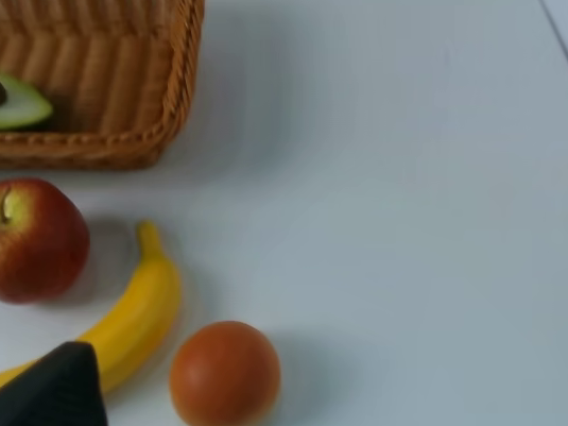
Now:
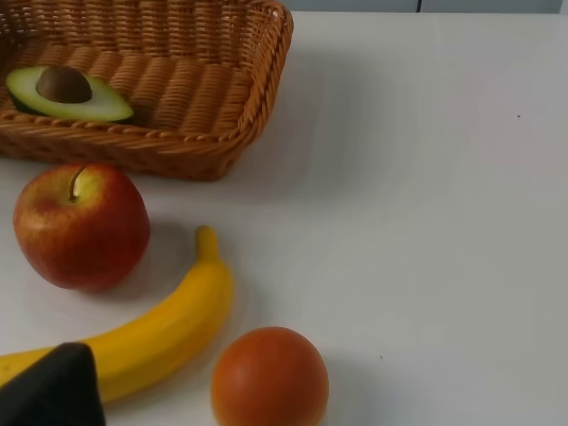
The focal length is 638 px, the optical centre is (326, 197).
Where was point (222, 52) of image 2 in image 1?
[136, 22]
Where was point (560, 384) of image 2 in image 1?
[492, 329]
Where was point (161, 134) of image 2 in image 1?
[83, 138]
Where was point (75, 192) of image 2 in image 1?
[7, 214]
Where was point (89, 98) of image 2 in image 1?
[5, 100]
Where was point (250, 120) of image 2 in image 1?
[171, 111]
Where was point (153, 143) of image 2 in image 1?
[76, 150]
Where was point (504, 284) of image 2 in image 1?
[439, 238]
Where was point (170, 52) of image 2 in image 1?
[81, 29]
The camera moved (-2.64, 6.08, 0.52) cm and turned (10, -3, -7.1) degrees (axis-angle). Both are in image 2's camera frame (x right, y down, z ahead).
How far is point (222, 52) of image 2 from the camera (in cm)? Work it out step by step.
Match in image 1: (136, 22)
Lens distortion: small
Corrected for the turn = (136, 22) rotated by (-10, 3, 7.1) degrees = (193, 120)
Parallax in y = 120 − 52 = 68 px
Pixels from centre = 120 − 197 = -77 px
Depth = (focal length × move down − pixels from centre × move ahead) ÷ parallax = (638 × 6.08 − (-77) × 0.52) ÷ 68 = (3879.04 − (-40.04)) ÷ 68 = 3919.08 ÷ 68 = 57.6 cm
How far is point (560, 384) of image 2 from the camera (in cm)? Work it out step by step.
Match in image 1: (492, 329)
Lens distortion: small
Corrected for the turn = (492, 329) rotated by (-10, 3, 7.1) degrees = (513, 477)
Parallax in y = 477 − 384 = 93 px
Pixels from centre = 477 − 197 = 280 px
Depth = (focal length × move down − pixels from centre × move ahead) ÷ parallax = (638 × 6.08 − 280 × 0.52) ÷ 93 = (3879.04 − 145.6) ÷ 93 = 3733.44 ÷ 93 = 40.1 cm
